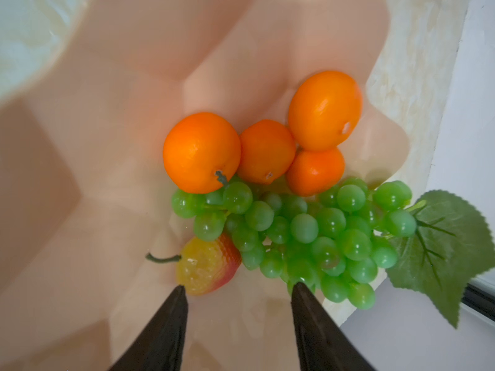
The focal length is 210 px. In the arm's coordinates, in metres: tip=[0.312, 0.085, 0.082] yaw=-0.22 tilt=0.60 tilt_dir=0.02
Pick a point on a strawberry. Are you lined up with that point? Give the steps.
Strawberry: at (204, 270)
Going straight down, the gripper lands at: (204, 247)
Error right in the picture ≈ -0.002 m
Error up in the picture ≈ -0.014 m
Picture right, in the arm's axes = (cos(yaw), sin(yaw)) = (cos(-0.22), sin(-0.22)) = (0.976, -0.218)
Picture up, in the arm's axes = (-sin(yaw), cos(yaw)) = (0.218, 0.976)
Move = error right · picture right + error up · picture up = -0.002 · (0.976, -0.218) + (-0.014) · (0.218, 0.976) = (-0.005, -0.013) m
Target = tip + move = (0.312, 0.085) + (-0.005, -0.013) = (0.307, 0.072) m
Length of the move = √((-0.005)² + (-0.013)²) = 0.014 m
Lined up (within 0.02 m)? 0.014 < 0.02, so yes
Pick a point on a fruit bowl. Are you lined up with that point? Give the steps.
Fruit bowl: at (79, 160)
Going straight down, the gripper lands at: (204, 247)
Error right in the picture ≈ -0.051 m
Error up in the picture ≈ 0.057 m
Picture right, in the arm's axes = (cos(yaw), sin(yaw)) = (cos(-0.22), sin(-0.22)) = (0.976, -0.218)
Picture up, in the arm's axes = (-sin(yaw), cos(yaw)) = (0.218, 0.976)
Move = error right · picture right + error up · picture up = -0.051 · (0.976, -0.218) + 0.057 · (0.218, 0.976) = (-0.037, 0.067) m
Target = tip + move = (0.312, 0.085) + (-0.037, 0.067) = (0.275, 0.152) m
Length of the move = √((-0.037)² + 0.067²) = 0.077 m
Lined up (within 0.02 m)? 0.077 ≥ 0.02, so no
